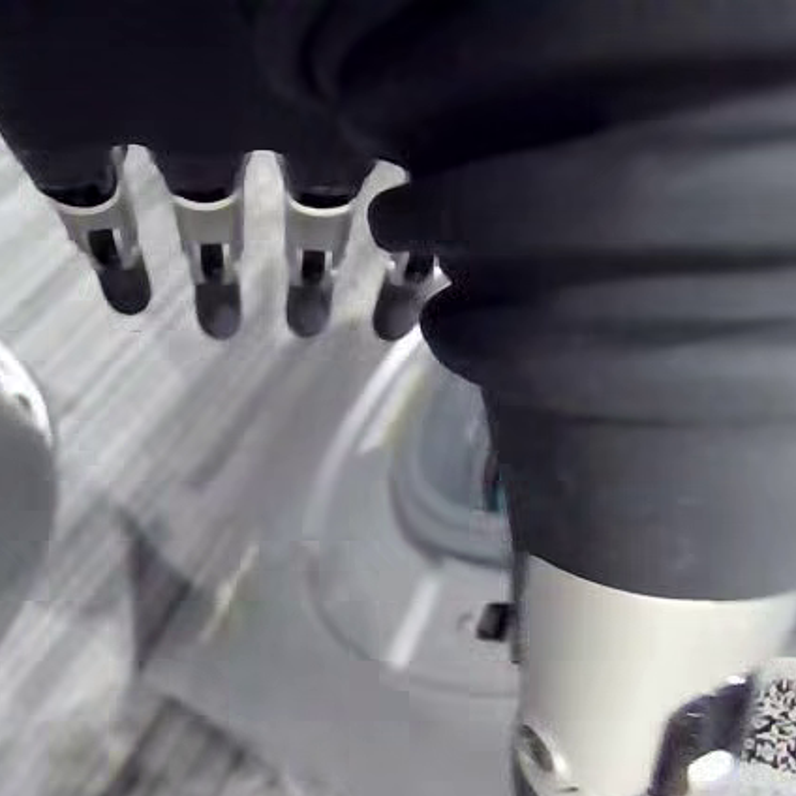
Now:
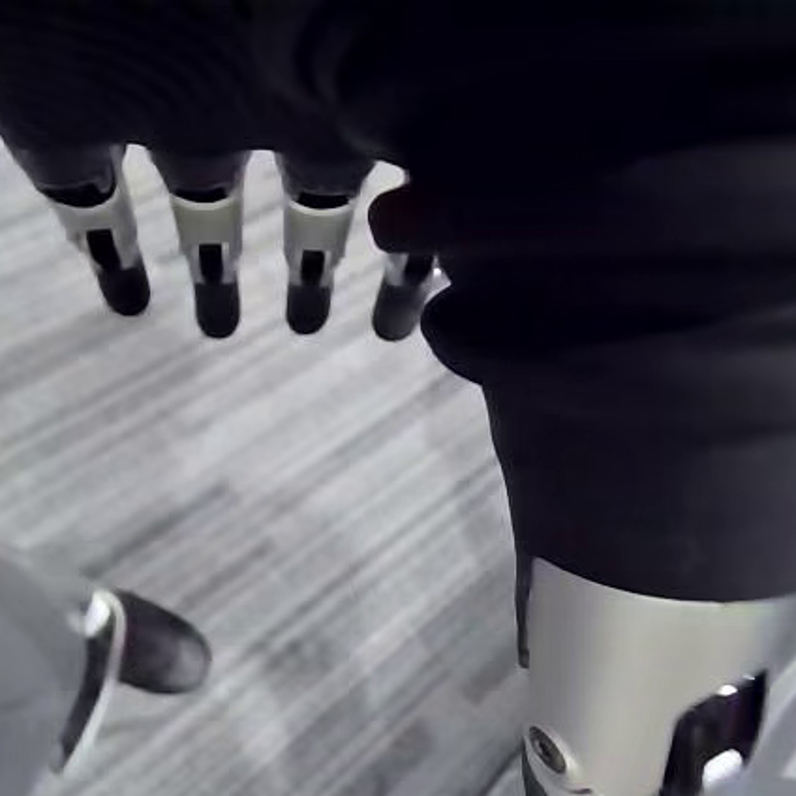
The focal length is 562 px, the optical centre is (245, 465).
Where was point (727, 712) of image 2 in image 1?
on the gripper
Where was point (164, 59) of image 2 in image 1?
on the gripper
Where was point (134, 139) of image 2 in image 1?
on the gripper
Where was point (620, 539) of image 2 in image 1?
on the gripper
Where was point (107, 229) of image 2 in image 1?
on the gripper
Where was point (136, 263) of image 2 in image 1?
on the gripper
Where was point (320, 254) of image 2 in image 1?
on the gripper
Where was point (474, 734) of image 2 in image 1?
[228, 538]
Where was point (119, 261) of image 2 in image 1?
on the gripper
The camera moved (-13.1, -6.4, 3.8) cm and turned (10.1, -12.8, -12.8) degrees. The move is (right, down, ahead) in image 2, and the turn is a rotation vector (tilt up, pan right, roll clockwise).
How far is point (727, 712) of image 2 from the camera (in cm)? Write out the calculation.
Same point in image 1: it moves with the camera, so can't triangulate
Depth by eye ≈ 11.1 cm
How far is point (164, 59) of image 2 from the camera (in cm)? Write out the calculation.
Same point in image 1: it moves with the camera, so can't triangulate
Depth by eye ≈ 6.0 cm
